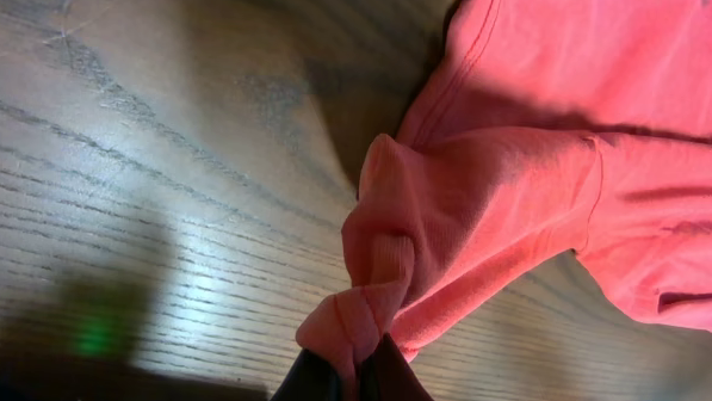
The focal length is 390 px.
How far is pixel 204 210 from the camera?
0.556 ft

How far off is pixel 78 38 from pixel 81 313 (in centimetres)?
11.5

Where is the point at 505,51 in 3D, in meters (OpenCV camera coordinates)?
(0.074, -0.074, 0.191)

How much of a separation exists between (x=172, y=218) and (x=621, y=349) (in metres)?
0.384

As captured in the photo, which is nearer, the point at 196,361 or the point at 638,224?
the point at 196,361

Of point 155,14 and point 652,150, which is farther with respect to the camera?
point 652,150

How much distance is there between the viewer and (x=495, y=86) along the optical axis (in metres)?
0.197

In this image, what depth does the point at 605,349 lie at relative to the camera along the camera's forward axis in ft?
1.100

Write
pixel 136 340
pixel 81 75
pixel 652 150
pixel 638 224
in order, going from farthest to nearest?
pixel 638 224
pixel 652 150
pixel 136 340
pixel 81 75

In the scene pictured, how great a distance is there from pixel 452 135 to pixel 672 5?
15.0 centimetres

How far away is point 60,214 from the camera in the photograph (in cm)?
15.0

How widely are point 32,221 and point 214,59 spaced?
3.74 inches

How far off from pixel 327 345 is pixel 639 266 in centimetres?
30.0

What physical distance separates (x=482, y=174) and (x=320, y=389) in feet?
0.475

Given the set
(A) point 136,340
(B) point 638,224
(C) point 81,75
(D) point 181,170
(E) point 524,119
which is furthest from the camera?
(B) point 638,224

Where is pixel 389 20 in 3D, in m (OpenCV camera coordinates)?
(0.014, -0.077, 0.165)

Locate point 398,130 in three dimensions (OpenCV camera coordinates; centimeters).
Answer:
(2.1, -3.4, 18.8)

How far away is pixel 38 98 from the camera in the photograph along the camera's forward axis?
5.26 inches

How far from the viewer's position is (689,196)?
27.6 cm

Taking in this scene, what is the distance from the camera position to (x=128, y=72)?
0.459ft

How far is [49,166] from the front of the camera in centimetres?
14.3

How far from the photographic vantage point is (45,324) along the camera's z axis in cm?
16.5

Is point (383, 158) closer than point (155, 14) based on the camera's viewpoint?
No
